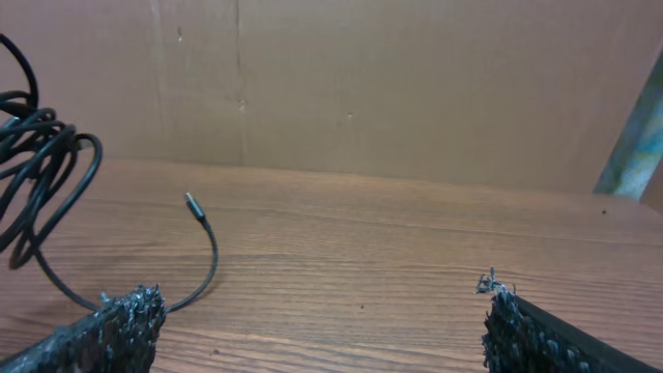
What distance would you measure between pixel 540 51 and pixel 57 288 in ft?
2.38

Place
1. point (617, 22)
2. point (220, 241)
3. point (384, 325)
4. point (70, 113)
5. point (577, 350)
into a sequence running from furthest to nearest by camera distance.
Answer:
point (70, 113) → point (617, 22) → point (220, 241) → point (384, 325) → point (577, 350)

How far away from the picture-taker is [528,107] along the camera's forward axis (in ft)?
1.90

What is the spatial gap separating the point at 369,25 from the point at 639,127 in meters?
0.51

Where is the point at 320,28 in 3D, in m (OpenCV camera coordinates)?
(-0.013, -0.253, 0.542)

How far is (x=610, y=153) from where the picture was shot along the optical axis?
1.993 ft

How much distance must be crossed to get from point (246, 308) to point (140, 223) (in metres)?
0.22

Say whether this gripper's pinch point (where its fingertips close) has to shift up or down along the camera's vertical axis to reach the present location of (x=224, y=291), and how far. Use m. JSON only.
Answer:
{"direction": "down", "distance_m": 0.076}

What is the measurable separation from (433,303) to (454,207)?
9.07 inches

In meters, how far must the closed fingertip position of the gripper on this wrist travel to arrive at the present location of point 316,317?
0.25

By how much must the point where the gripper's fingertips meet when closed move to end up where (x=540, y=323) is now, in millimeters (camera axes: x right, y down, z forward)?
(48, -4, -20)

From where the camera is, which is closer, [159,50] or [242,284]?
[242,284]

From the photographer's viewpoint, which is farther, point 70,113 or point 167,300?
point 70,113

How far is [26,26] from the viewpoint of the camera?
560 mm

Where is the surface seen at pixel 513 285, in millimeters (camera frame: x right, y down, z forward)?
(211, 115, 381)

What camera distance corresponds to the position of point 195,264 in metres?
0.38

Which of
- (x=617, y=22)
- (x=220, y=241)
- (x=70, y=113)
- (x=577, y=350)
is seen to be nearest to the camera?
(x=577, y=350)

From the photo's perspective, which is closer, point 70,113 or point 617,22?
point 617,22

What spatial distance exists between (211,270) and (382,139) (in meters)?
0.38

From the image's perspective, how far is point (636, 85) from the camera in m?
0.56

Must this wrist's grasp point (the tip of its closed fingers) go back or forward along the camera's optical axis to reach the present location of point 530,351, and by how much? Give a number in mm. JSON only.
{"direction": "back", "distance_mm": 17}

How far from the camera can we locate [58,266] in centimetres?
36.5

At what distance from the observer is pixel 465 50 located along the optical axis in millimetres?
546

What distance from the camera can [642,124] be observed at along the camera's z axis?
1.914 feet

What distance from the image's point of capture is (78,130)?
2.073 ft

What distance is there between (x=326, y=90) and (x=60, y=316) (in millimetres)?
466

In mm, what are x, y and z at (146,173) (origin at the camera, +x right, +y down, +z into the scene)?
(-321, -20, 589)
